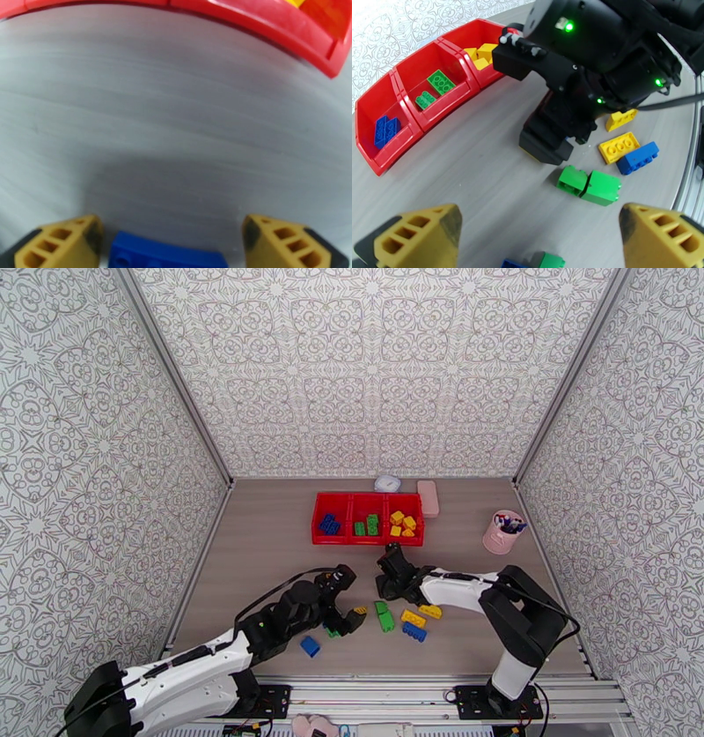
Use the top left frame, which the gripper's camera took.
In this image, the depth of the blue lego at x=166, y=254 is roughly 8.1 centimetres.
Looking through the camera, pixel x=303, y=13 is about 6.5 centimetres away.
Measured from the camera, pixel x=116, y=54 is 10.4 centimetres away.
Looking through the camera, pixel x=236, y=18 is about 8.0 centimetres away.
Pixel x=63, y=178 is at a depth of 9.5 centimetres.
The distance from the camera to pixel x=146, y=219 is 9.5 centimetres.
